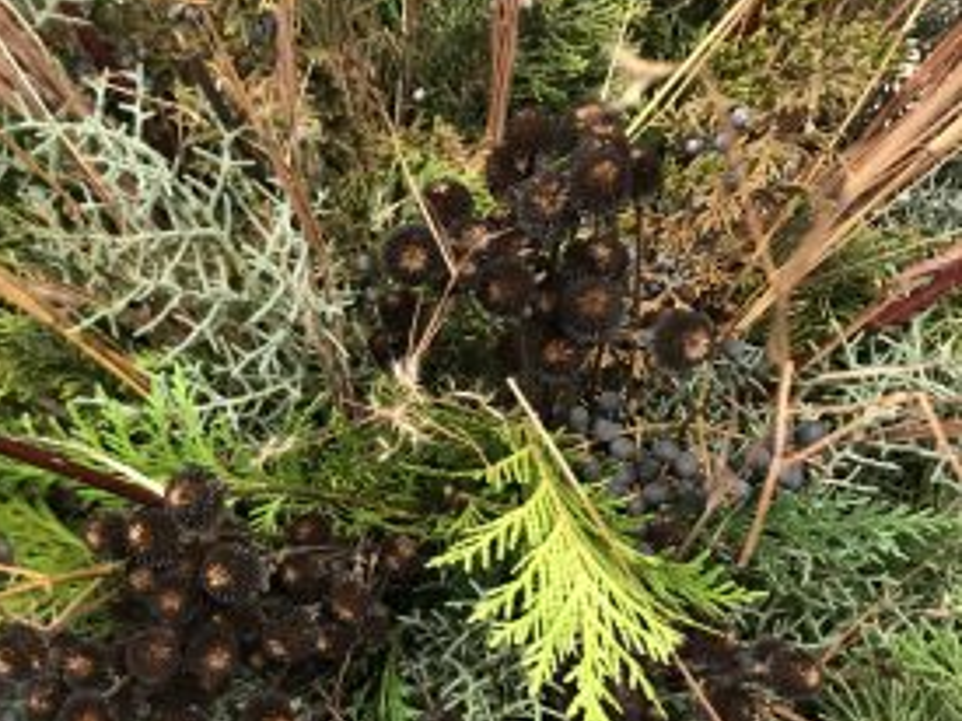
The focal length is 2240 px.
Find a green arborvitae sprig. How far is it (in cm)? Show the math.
Location: (575, 582)
Edge pixels: (484, 474), (652, 694)
Span in the image = sqrt((652 - 484)^2 + (694 - 474)^2) = 277 px
Physical span: about 9.8 cm
Depth = focal length * physical span / span in the image = 2240 * 9.8 / 277 = 79.2 cm
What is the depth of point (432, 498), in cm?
87.5
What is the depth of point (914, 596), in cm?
89.0
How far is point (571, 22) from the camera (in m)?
0.980
